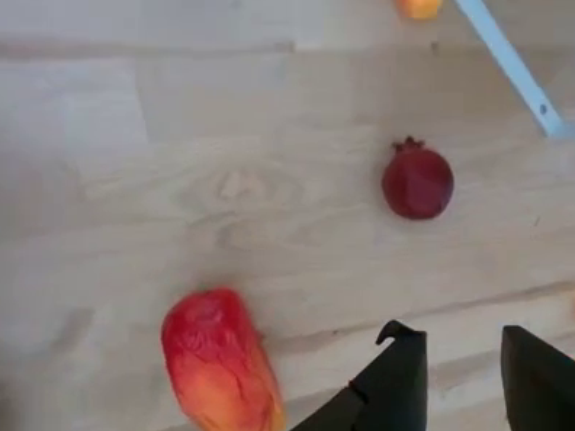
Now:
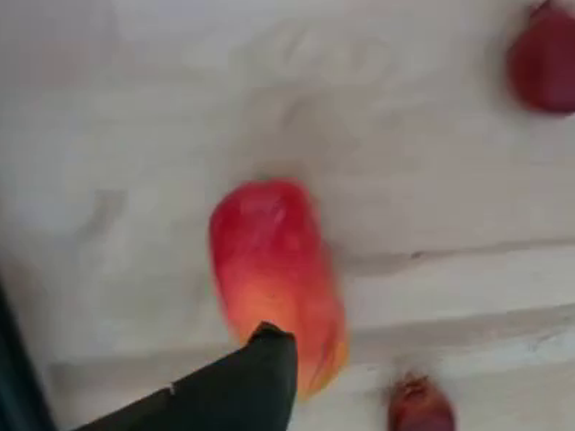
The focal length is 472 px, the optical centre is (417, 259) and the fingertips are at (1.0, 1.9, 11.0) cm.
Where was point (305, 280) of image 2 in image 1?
[243, 364]
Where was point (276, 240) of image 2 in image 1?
[216, 336]
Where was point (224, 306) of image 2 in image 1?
[178, 395]
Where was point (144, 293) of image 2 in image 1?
[107, 392]
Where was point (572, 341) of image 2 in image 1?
[472, 389]
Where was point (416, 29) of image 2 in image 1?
[313, 166]
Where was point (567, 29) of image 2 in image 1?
[422, 160]
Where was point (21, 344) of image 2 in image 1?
out of view
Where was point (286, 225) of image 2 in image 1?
[224, 324]
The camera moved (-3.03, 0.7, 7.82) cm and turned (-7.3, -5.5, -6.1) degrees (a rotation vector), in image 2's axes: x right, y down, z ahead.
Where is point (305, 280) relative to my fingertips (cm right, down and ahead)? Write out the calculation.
In image 1: (243, 364)
Lens distortion: small, but the point shifts too little to triangulate reliably
Depth by eye ≈ 22.5 cm
Right of the camera = (x − centre x) × depth / focal length = (305 − 417) × 22.5 / 472 = -5.3 cm
Down from the camera = (y − centre y) × depth / focal length = (280 − 259) × 22.5 / 472 = 1.0 cm
Offset = (right, down, depth) − fingertips = (-5.3, 1.0, 22.5) − (1.0, 1.9, 11.0) = (-6.3, -0.9, 11.5) cm
Between the fingers? no
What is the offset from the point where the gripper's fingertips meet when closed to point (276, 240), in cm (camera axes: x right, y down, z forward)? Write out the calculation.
In image 1: (216, 336)
Lens distortion: small, but the point shifts too little to triangulate reliably
Depth by eye ≈ 21.6 cm
Right of the camera = (x − centre x) × depth / focal length = (276 − 417) × 21.6 / 472 = -6.5 cm
Down from the camera = (y − centre y) × depth / focal length = (240 − 259) × 21.6 / 472 = -0.9 cm
Offset = (right, down, depth) − fingertips = (-6.5, -0.9, 21.6) − (1.0, 1.9, 11.0) = (-7.5, -2.8, 10.6) cm
Between the fingers? no
